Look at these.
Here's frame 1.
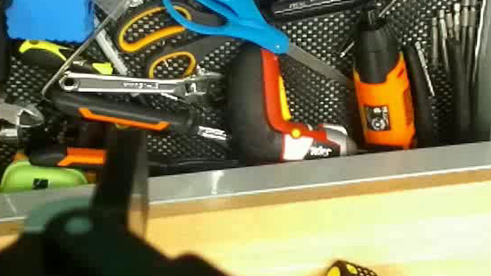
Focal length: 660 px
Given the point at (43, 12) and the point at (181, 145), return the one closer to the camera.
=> point at (43, 12)
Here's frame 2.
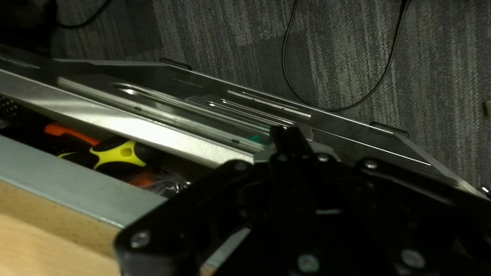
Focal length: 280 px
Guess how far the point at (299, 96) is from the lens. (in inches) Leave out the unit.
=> 38.3
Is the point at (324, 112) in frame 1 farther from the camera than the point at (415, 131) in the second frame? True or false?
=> false
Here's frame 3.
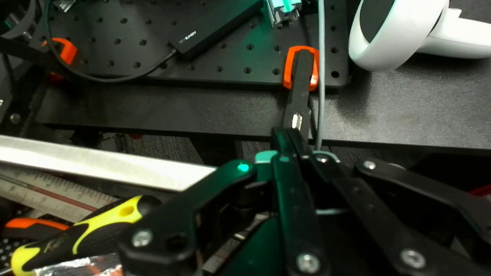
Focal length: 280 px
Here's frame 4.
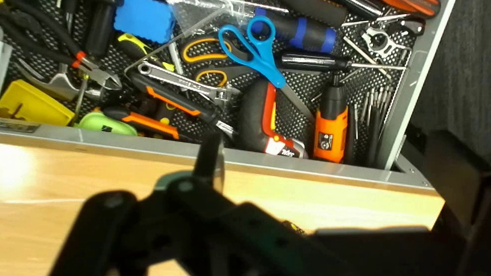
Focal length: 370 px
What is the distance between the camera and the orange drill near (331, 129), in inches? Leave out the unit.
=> 22.2
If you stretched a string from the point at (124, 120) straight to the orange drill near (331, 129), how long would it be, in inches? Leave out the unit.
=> 12.4
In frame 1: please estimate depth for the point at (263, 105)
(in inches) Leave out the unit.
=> 24.0
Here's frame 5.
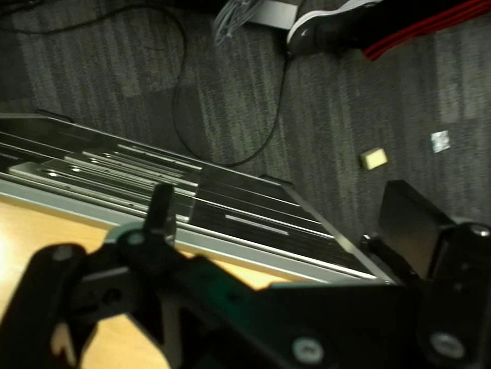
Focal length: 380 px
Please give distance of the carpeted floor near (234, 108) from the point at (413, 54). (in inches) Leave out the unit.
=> 23.6
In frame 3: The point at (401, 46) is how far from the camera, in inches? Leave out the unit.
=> 7.6
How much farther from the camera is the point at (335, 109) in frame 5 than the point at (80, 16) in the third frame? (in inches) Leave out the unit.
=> 37.2
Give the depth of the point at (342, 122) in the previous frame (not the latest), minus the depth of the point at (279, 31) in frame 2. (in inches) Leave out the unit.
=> -15.2
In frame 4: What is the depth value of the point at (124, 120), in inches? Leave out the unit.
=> 22.2
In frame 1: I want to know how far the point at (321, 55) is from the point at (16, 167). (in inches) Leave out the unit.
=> 12.3
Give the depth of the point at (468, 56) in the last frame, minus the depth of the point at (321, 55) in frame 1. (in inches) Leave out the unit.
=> 24.6
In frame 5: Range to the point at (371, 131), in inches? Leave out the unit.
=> 49.8
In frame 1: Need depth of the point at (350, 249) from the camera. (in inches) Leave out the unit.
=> 23.5
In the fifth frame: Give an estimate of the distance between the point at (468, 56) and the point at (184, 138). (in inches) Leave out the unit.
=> 37.5
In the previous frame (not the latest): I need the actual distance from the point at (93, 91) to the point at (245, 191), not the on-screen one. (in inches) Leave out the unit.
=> 10.5
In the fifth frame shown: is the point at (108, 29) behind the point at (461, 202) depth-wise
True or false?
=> false
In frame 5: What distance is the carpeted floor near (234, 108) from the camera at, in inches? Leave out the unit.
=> 47.7
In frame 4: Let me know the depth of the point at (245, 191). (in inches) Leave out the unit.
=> 20.5
